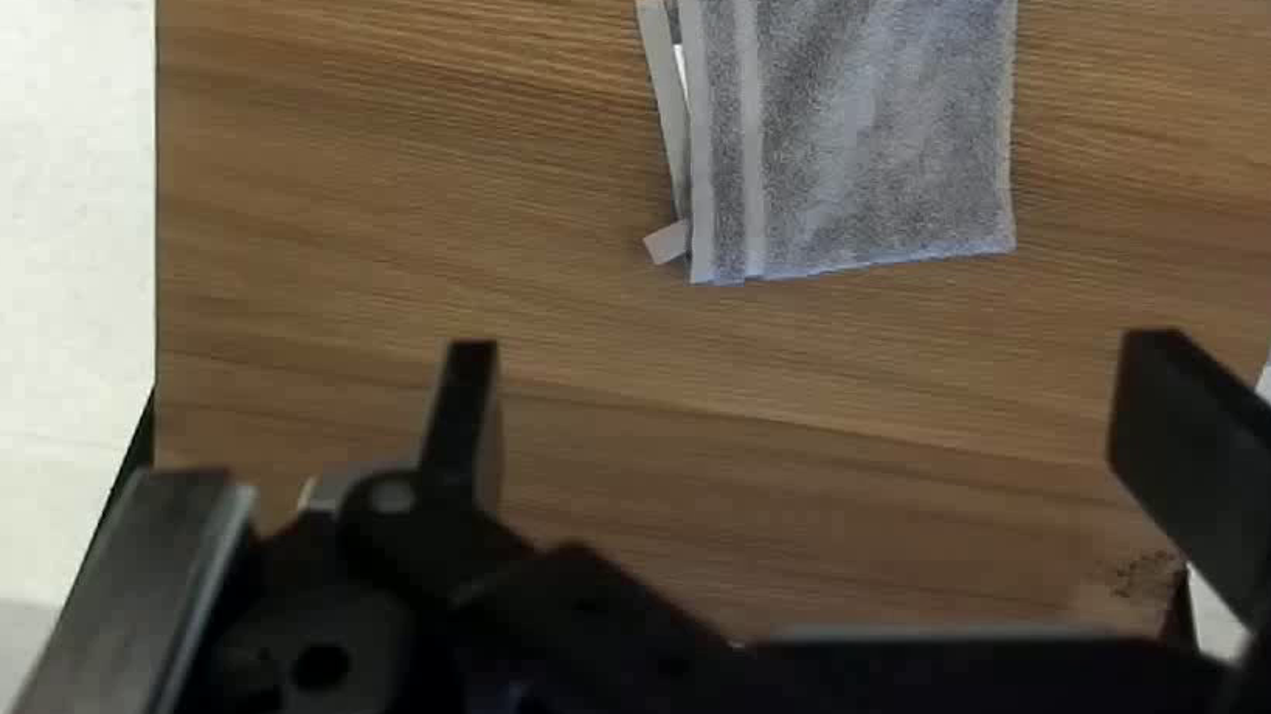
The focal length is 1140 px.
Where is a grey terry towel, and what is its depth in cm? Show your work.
Position in the image: (845, 27)
Edge pixels: (689, 112), (1010, 95)
Span in pixels = √((1010 - 689)² + (112 - 95)²) = 321 px
Actual span ≈ 16.3 cm
Distance from the camera = focal length × actual span / span in pixels = 1140 × 16.3 / 321 = 57.9 cm
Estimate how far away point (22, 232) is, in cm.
147.9
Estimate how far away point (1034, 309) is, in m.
0.63
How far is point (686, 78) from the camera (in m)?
0.59
